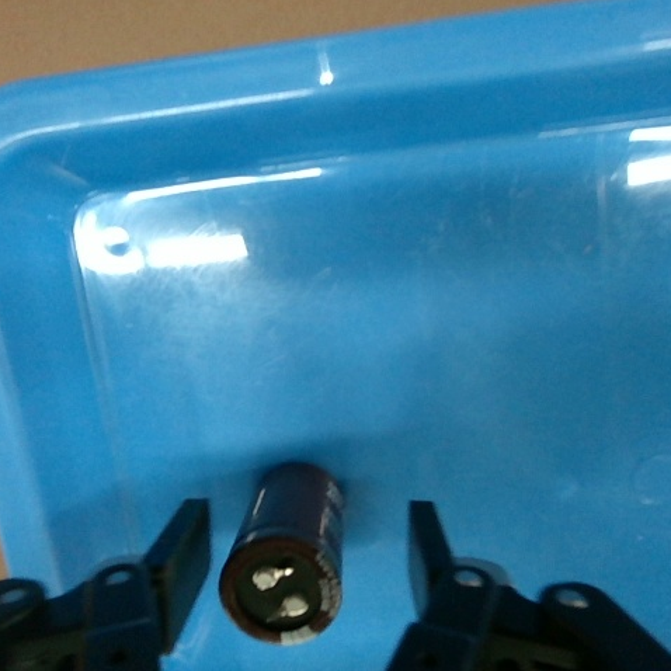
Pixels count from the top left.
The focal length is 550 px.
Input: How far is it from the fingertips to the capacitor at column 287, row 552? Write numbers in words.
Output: four centimetres
